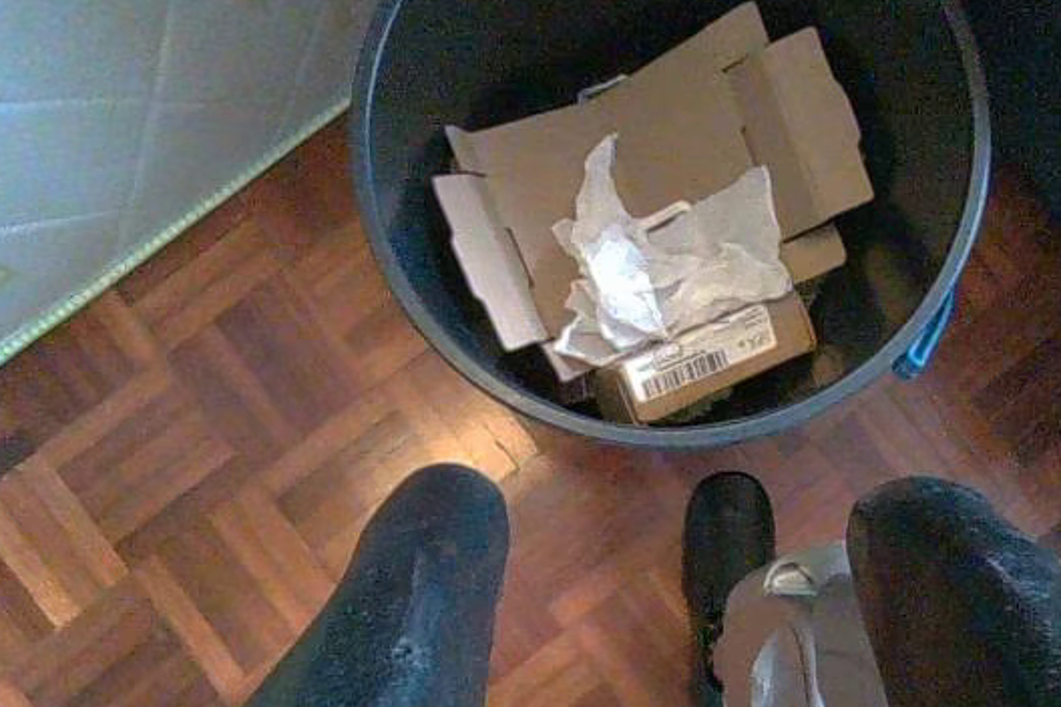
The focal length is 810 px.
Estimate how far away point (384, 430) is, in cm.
66.5
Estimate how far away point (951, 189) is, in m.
0.389
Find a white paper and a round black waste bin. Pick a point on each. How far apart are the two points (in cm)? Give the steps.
White paper: at (686, 266), depth ≈ 50.6 cm
Round black waste bin: at (437, 65), depth ≈ 43.5 cm
Offset across the image ≈ 16.8 cm
Depth offset = 50.6 - 43.5 = 7.1 cm
Straight-line distance = sqrt(offset across the image^2 + depth offset^2) = sqrt(16.8^2 + 7.1^2) = 18.2 cm
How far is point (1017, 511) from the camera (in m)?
0.652
